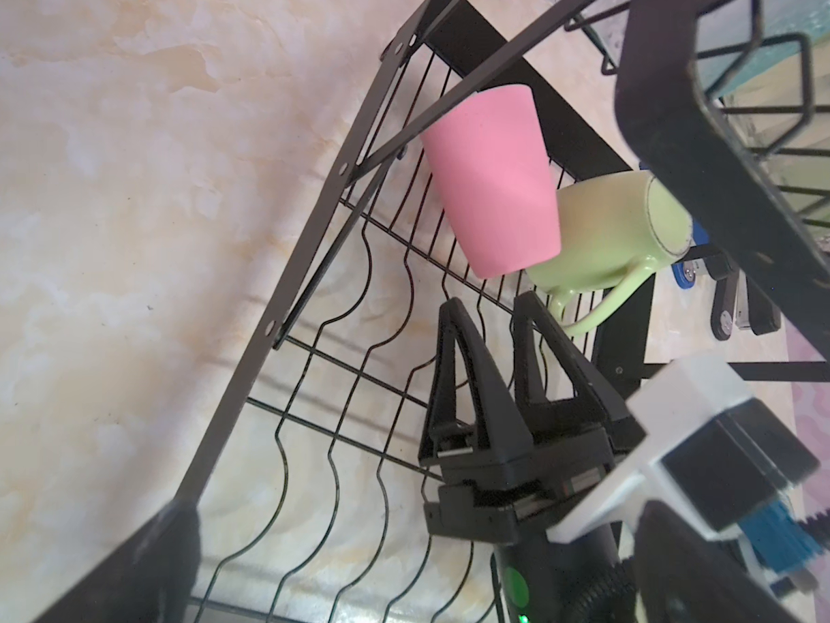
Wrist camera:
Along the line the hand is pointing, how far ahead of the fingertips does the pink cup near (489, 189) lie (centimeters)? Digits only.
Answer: 19.7
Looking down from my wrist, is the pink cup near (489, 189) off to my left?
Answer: no
